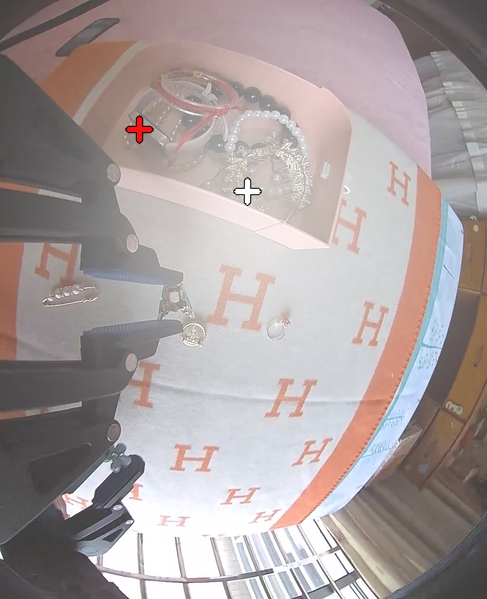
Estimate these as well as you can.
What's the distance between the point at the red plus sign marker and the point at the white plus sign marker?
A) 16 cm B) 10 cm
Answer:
B
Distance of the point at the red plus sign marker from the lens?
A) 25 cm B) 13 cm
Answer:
B
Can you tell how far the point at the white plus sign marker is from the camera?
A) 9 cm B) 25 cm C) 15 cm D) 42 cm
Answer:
C
